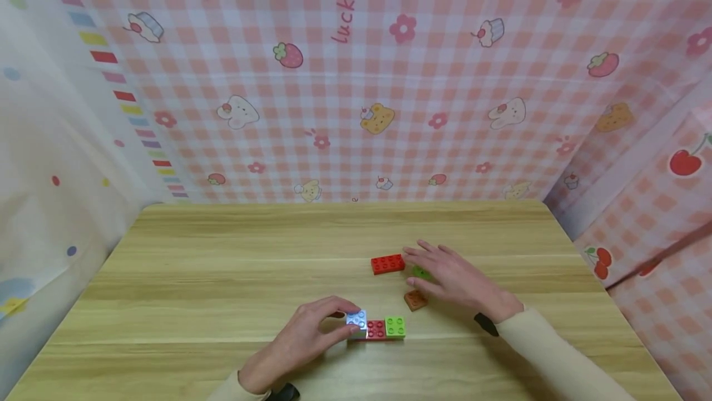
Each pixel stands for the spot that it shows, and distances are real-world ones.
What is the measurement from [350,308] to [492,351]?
252mm

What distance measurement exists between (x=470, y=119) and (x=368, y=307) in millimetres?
441

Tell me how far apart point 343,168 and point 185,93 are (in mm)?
328

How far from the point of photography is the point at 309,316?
15.31 inches

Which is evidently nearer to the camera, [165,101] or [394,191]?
[165,101]

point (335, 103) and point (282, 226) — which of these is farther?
point (282, 226)

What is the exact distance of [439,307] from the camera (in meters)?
0.498

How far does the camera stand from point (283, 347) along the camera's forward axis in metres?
0.372

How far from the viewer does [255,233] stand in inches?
24.48

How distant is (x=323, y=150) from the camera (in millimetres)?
596

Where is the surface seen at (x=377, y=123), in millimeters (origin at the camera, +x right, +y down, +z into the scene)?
(37, -168, 544)

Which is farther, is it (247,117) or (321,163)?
(321,163)

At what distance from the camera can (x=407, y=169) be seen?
0.629m

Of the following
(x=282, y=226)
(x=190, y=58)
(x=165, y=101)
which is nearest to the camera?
(x=190, y=58)

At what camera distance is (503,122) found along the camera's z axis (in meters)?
0.549

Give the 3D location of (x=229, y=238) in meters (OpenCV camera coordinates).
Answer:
(-0.284, 0.093, 0.611)

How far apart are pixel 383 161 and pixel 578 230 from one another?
49.9cm

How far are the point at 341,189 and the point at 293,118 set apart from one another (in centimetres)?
21.7

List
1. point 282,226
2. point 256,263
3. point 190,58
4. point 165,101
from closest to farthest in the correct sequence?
point 190,58 → point 165,101 → point 256,263 → point 282,226

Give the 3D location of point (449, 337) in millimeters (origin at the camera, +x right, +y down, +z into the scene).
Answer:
(154, 260, 474)

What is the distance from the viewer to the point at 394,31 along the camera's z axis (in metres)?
0.425

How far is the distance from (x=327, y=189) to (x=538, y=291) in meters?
0.493

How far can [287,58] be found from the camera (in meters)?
0.456
